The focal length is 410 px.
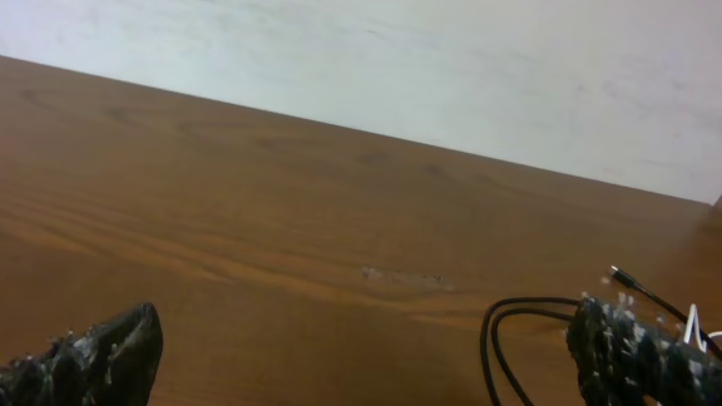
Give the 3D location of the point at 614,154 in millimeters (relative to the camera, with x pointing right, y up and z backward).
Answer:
(384, 73, -612)

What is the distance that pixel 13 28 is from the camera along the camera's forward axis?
56.3cm

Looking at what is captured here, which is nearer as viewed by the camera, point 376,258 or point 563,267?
point 376,258

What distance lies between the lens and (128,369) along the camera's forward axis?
0.085 m

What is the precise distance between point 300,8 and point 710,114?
594 millimetres

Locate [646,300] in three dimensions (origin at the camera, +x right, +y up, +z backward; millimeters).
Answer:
(284, -97, -405)

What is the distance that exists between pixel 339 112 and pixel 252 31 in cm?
16.1

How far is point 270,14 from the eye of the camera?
1.751ft

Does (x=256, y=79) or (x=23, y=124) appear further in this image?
(x=256, y=79)

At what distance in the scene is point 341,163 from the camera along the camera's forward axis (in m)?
0.514

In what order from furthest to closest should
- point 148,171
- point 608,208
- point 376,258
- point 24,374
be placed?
point 608,208 > point 148,171 > point 376,258 > point 24,374

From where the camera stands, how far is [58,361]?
7.1 centimetres

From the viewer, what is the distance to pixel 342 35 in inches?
21.40

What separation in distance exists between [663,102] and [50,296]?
2.406ft

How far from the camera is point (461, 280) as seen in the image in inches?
14.75

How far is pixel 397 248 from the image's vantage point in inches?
15.54

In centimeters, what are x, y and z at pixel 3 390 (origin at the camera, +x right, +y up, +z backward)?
(-5.5, -2.9, -6.2)

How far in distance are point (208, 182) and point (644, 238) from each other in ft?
1.721

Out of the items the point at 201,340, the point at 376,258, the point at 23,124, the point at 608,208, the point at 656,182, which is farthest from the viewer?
the point at 656,182

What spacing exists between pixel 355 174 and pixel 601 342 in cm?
42.6

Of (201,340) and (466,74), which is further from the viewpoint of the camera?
(466,74)

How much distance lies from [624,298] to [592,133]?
0.291 m

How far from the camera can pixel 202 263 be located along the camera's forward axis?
0.328m
